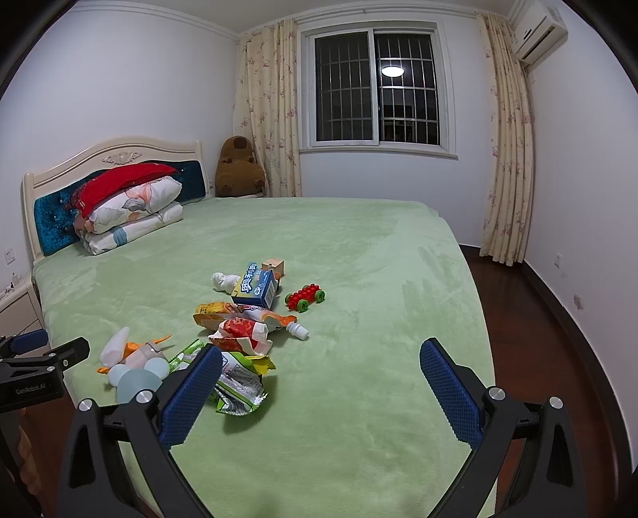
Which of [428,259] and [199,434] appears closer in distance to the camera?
[199,434]

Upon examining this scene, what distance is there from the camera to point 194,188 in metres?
1.949

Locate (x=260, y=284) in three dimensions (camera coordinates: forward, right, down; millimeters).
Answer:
(371, -94, 11)

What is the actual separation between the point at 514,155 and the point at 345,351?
225.4cm

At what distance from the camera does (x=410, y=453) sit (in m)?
0.165

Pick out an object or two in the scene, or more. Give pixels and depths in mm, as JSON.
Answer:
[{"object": "red-and-green block car", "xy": [305, 297], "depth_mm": 406}, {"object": "green bed", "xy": [359, 247], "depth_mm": 670}]

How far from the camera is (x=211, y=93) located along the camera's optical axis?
1872 mm

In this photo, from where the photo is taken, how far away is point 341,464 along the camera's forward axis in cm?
16.1

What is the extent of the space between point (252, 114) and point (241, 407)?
282.6cm

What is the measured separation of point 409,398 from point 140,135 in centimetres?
233.0

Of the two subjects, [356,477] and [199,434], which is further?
[199,434]

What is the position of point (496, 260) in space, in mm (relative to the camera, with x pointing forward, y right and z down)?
(1850, 1626, -151)

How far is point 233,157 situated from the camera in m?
2.228

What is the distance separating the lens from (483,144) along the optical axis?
159.2cm

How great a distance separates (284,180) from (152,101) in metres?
1.585

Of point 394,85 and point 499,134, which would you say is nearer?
point 499,134

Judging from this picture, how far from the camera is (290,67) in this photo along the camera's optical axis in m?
1.808

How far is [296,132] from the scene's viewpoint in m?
2.133
